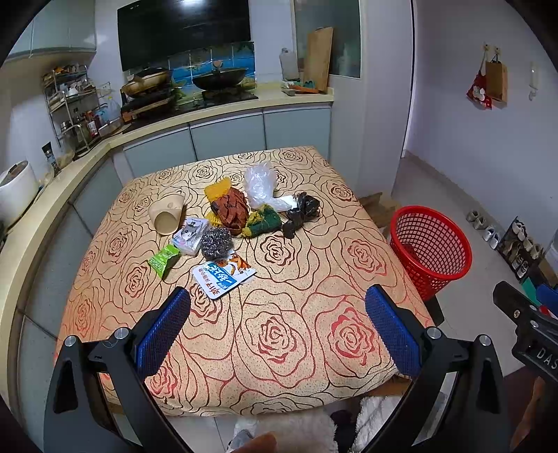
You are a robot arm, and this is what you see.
How far does the camera sit from the point at (248, 212)?
Options: 20 centimetres | 43 centimetres
43 centimetres
What's the distance to the rose-patterned table at pixel (279, 335) from the camera position?
Options: 12 centimetres | 25 centimetres
25 centimetres
What's the depth to the point at (357, 369)?
Options: 9 centimetres | 20 centimetres | 44 centimetres
20 centimetres
how far away is the rose-patterned table at pixel (279, 335) from the point at (414, 289)
Options: 47 centimetres | 10 centimetres | 22 centimetres
22 centimetres
Measure the straight-line distance from the point at (236, 368) to the point at (392, 325).
Options: 44 centimetres | 10 centimetres | 21 centimetres
21 centimetres
Between the point at (414, 289) and the point at (392, 325), which is at greater depth?
Options: the point at (414, 289) | the point at (392, 325)
the point at (414, 289)
Does the point at (102, 146) lie farther from the camera than the point at (432, 289)?
Options: No | Yes
Yes
